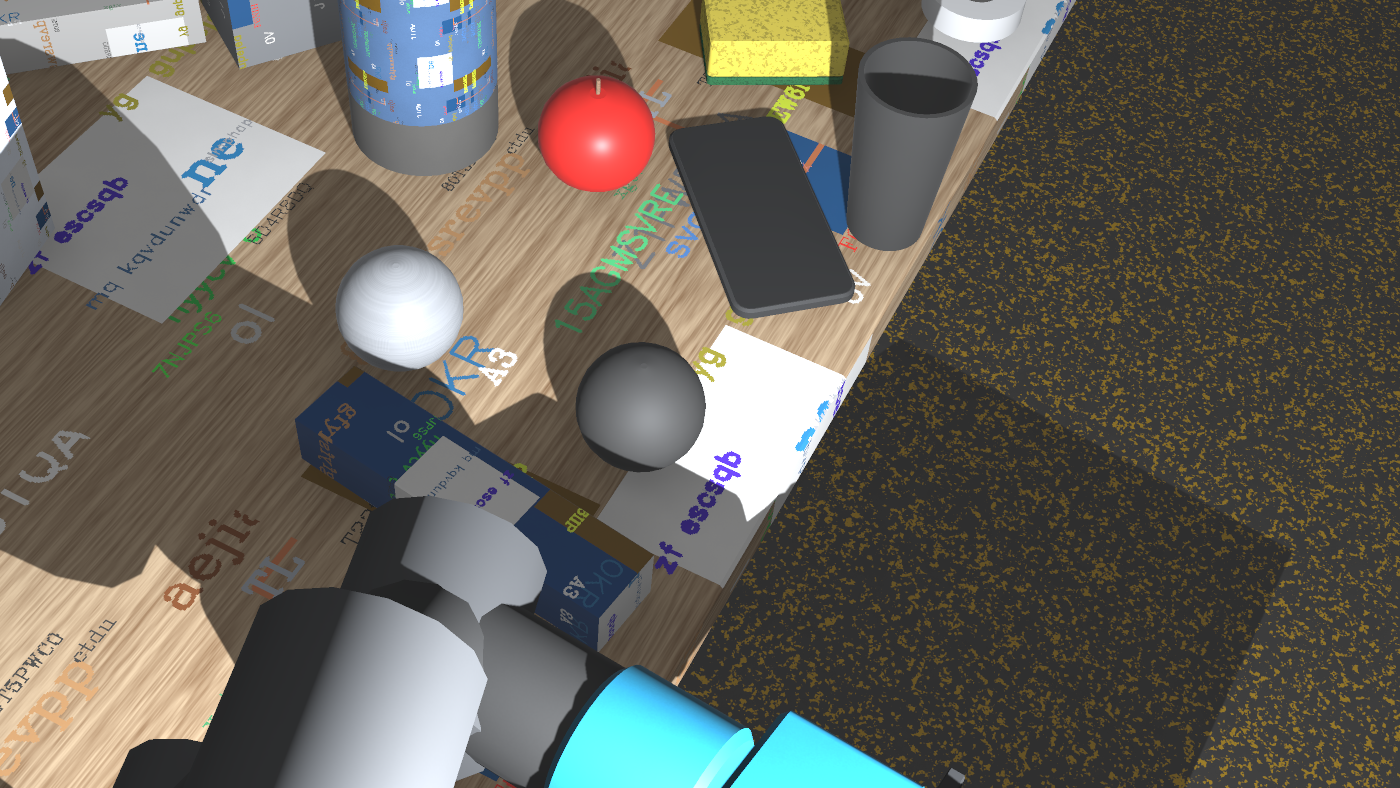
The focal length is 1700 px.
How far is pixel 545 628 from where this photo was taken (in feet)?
1.895

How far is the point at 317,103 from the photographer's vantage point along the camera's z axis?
1.040m

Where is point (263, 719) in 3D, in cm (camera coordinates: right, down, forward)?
(-11.2, 8.3, 43.7)

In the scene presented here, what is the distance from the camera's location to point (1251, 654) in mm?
1668

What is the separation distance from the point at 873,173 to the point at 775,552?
2.621ft

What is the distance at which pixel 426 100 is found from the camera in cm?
96.3

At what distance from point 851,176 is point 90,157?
444mm

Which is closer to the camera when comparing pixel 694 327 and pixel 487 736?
pixel 487 736

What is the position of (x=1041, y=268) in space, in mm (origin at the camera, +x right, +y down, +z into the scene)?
(394, -145, 1968)

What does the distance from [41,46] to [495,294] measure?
32.9cm

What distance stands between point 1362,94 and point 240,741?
2073 mm

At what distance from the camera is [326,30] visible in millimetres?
1065

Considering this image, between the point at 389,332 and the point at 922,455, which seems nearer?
the point at 389,332

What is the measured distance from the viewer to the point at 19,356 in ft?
2.967

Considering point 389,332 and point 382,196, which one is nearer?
point 389,332

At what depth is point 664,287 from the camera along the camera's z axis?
0.969 meters

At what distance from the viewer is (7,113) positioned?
88.2 cm
